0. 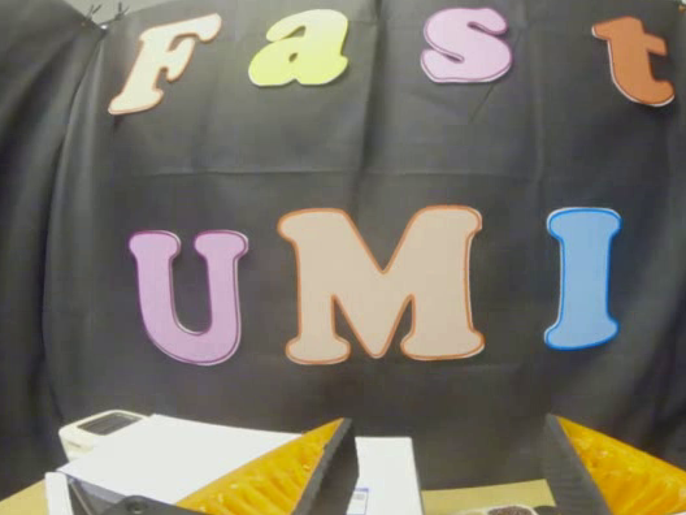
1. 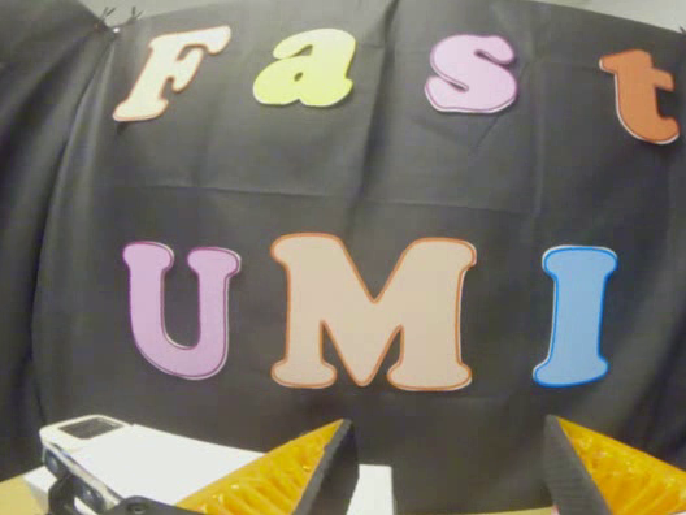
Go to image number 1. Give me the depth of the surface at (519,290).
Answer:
73.1 cm.
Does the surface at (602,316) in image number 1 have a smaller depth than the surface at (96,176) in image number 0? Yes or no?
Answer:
Yes.
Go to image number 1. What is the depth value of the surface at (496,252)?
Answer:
74.2 cm.
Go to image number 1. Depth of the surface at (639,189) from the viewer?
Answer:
71.5 cm.
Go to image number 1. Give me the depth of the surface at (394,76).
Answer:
81.3 cm.
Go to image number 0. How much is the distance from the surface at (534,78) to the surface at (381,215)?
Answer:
47.3 cm.
